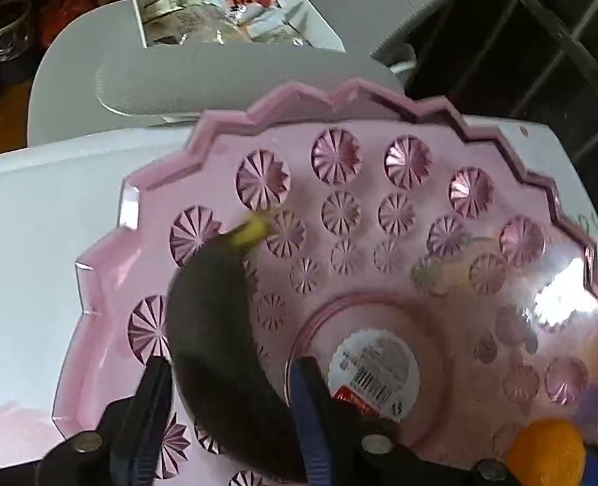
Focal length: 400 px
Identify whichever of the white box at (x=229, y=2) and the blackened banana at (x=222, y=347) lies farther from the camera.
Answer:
The white box
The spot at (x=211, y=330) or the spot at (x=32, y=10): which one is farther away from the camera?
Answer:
The spot at (x=32, y=10)
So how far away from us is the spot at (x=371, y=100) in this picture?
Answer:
7.5 inches
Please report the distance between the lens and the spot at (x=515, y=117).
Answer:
20.5 inches
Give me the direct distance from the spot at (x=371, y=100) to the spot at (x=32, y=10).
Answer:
49.3 inches
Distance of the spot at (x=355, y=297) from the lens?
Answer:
8.4 inches
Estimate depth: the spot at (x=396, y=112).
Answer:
7.7 inches
